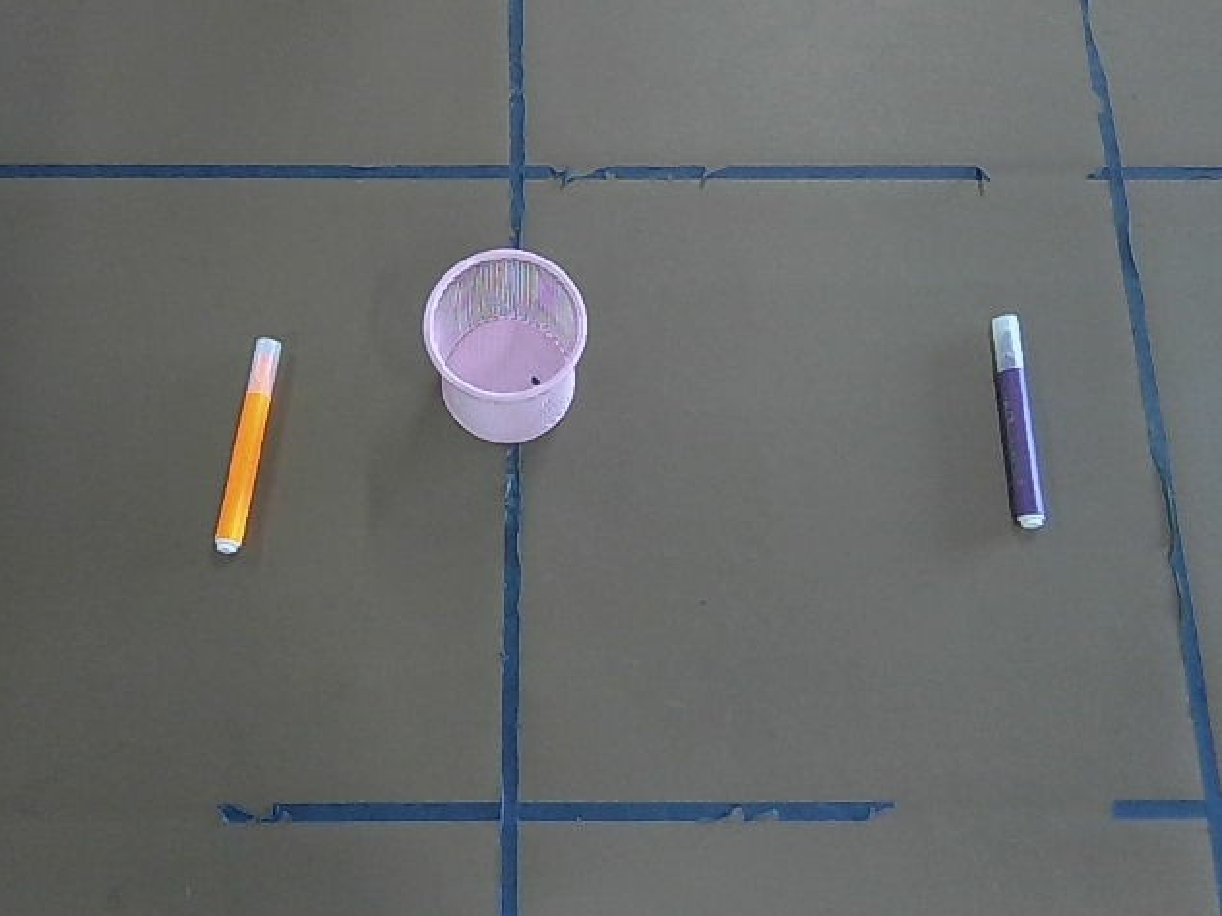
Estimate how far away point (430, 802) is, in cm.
75.9
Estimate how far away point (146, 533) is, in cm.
81.3
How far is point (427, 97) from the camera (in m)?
0.92
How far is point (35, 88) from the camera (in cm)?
91.7
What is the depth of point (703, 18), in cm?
93.9
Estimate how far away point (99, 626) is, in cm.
79.3
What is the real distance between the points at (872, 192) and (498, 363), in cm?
27.4
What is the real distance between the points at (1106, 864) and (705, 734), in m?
0.23
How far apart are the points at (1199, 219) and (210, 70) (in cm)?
66.9
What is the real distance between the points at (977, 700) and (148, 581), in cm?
48.9
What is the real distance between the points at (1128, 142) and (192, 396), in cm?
63.5
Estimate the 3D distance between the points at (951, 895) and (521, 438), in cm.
35.1
